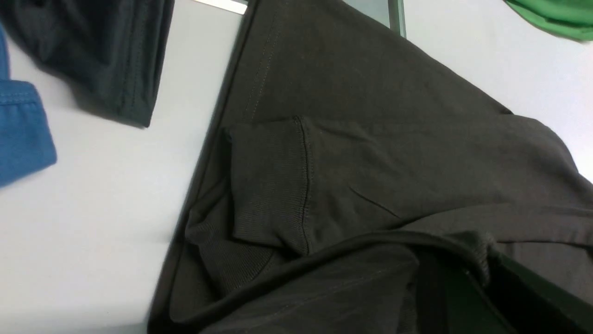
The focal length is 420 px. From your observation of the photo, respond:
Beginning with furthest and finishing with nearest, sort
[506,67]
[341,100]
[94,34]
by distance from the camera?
[506,67], [341,100], [94,34]

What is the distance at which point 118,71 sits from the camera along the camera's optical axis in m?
0.241

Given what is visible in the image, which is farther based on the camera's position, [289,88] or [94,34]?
[289,88]

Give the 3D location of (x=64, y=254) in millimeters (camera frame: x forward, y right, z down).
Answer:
(225, -125, 44)

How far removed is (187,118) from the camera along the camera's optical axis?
0.276 m

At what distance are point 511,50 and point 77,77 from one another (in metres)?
0.489

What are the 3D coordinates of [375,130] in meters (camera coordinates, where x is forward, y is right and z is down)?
(0.362, 0.068, -0.036)

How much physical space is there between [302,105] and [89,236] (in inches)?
6.86

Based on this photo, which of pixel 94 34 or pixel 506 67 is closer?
pixel 94 34

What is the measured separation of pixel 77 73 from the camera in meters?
0.231

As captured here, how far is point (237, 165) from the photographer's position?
28.5 cm

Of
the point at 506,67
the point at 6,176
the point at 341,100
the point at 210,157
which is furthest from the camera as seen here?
the point at 506,67

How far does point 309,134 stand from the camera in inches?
12.72

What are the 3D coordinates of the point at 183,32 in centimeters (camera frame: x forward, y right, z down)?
(28.5, -7.8, -9.5)

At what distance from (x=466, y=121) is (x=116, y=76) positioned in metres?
0.337

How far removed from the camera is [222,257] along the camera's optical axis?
26.9 cm

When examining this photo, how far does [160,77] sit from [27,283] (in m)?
0.136

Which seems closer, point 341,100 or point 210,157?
point 210,157

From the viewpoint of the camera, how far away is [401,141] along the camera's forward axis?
0.376 m

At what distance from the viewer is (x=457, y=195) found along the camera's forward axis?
40.5 centimetres

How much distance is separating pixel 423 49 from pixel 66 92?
327 mm

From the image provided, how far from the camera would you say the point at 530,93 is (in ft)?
1.719

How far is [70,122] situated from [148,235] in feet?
0.256
